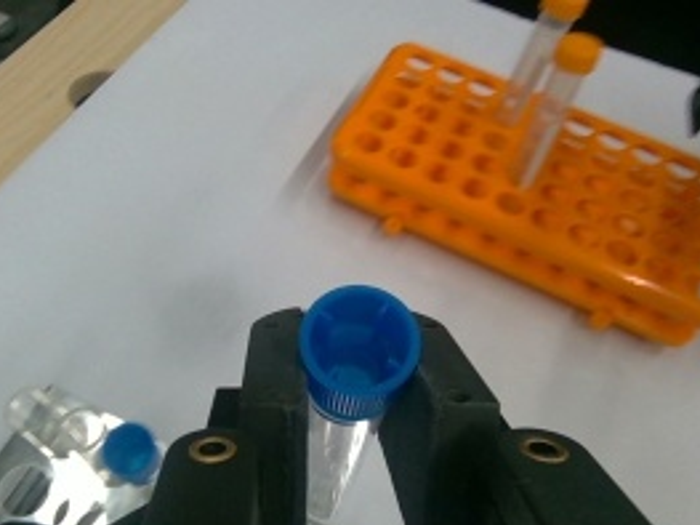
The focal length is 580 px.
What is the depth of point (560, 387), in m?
0.331
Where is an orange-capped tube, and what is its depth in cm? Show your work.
Location: (578, 51)
Endpoints: (514, 180), (586, 35)
Apparent span = sqrt((586 - 514)**2 + (180 - 35)**2) = 162 px
True span ~ 8.2 cm
Distance from the camera = focal length * true span / apparent span = 580 * 8.2 / 162 = 29.4 cm
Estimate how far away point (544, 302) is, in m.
0.359
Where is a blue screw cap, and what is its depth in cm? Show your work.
Location: (357, 337)
Endpoints: (359, 286), (359, 419)
Apparent span = 419 - 286 = 133 px
True span ~ 2.2 cm
Distance from the camera = focal length * true span / apparent span = 580 * 2.2 / 133 = 9.6 cm
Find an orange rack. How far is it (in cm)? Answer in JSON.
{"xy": [621, 233], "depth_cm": 34.1}
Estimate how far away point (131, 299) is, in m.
0.335
